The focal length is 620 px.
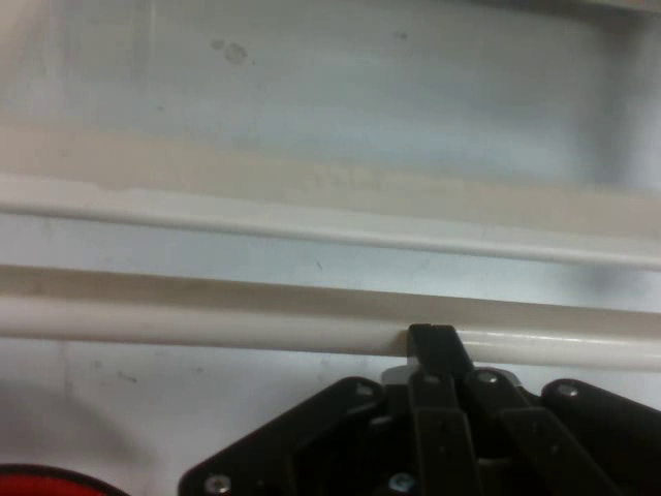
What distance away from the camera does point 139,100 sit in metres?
0.34

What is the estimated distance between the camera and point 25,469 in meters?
0.23

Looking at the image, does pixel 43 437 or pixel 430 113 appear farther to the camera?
pixel 430 113

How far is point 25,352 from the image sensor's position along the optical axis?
28.9cm

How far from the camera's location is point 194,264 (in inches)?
12.49

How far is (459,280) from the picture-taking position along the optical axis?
13.52 inches

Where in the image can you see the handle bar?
(207, 326)

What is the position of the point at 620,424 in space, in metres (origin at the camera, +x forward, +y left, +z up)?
(0.124, -0.057, -0.035)

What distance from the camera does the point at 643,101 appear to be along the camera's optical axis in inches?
15.89

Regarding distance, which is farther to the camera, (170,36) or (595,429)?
(170,36)

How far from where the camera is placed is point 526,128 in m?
0.38

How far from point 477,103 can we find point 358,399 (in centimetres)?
28.9

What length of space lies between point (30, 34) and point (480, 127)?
25.7 centimetres

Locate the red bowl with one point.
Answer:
[46, 482]

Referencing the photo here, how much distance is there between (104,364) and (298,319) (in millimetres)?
157

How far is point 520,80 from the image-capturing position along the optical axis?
1.284 ft

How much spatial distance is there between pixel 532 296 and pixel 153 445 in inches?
8.38

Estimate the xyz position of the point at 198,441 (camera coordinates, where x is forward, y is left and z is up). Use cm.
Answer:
(29.3, 6.2, -9.1)

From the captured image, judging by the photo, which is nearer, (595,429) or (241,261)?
(595,429)
